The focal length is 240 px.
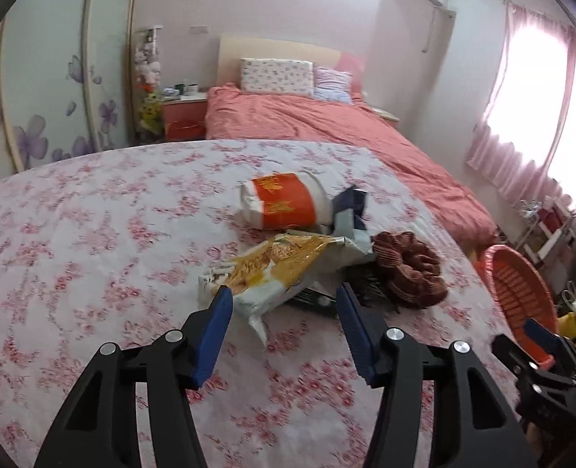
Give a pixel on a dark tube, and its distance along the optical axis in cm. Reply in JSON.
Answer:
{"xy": [313, 297], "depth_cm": 19.0}

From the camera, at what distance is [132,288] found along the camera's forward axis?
0.565ft

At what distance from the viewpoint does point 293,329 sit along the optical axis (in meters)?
0.177

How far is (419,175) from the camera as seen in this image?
109.2 cm

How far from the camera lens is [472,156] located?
6.360 feet

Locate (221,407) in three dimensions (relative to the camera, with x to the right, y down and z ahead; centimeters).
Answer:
(-4.4, 11.7, 12.3)

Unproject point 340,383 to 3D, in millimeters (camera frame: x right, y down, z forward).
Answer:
(39, 111, 148)

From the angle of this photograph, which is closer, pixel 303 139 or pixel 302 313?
pixel 302 313

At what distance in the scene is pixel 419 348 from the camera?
6.5 centimetres

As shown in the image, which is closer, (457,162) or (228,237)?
(228,237)

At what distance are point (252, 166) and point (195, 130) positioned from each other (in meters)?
1.680

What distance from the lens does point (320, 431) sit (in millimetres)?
119

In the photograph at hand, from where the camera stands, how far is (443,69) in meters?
1.977

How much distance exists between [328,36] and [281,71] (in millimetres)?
716

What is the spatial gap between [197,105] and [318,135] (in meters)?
1.131

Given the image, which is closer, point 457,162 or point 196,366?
point 196,366

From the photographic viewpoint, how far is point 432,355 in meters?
0.066

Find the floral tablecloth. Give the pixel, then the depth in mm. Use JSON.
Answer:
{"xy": [95, 249], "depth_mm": 189}

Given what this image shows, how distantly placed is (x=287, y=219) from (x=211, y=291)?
117 mm
